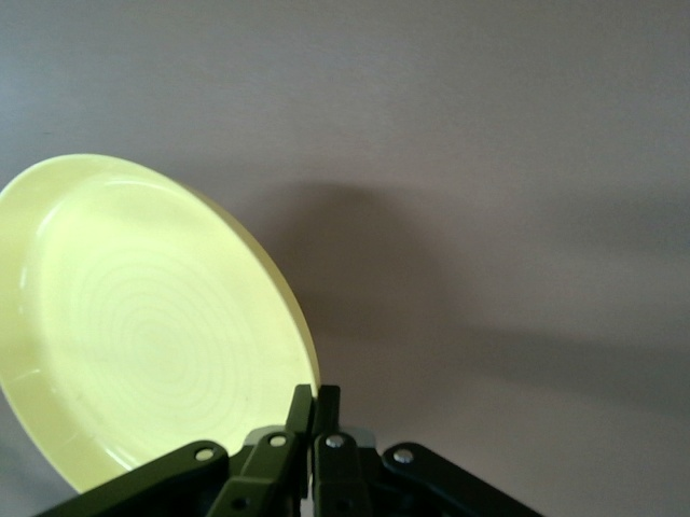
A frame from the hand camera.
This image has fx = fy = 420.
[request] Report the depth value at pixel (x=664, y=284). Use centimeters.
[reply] The depth is 21.4 cm.
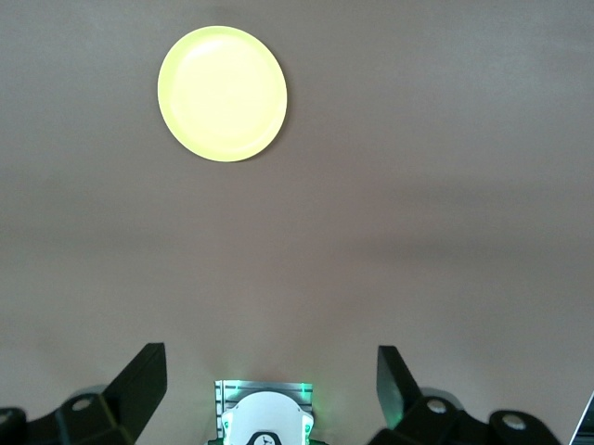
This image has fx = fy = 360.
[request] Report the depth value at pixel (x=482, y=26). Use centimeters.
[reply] The depth is 50.0 cm.
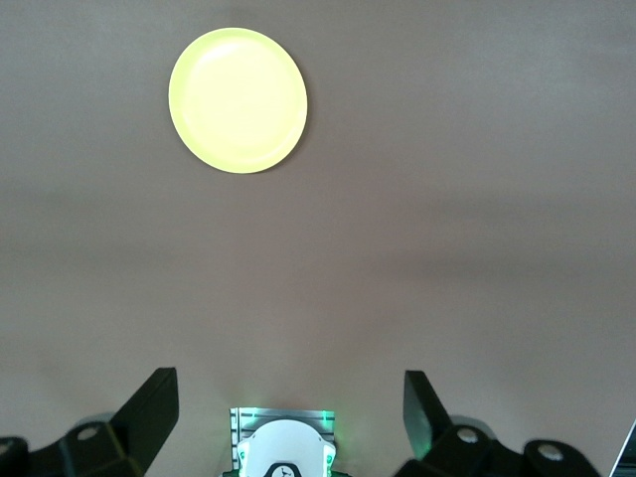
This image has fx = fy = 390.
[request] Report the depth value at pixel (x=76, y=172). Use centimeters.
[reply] The depth is 56.2 cm.
